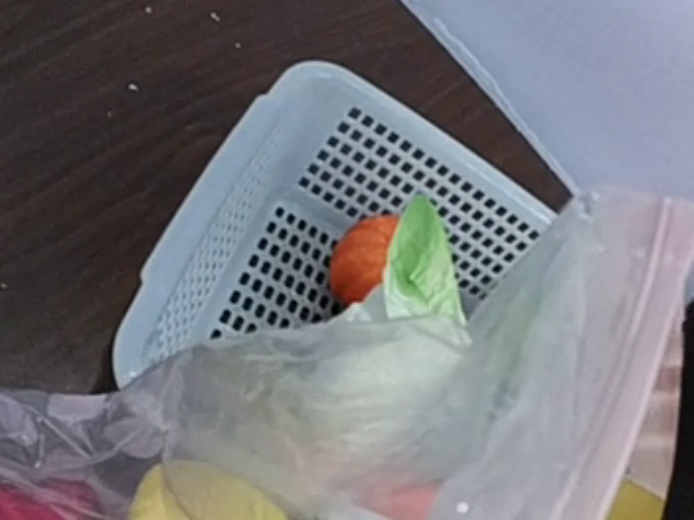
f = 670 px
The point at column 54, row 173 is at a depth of 42.1cm.
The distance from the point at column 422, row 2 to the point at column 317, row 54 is 21.1cm.
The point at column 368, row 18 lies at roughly 63.9cm from the camera.
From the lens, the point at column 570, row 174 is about 71.1cm away.
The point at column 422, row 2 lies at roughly 72.3cm from the camera.
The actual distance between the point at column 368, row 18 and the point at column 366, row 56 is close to 5.6cm.
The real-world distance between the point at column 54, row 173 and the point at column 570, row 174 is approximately 53.2cm.
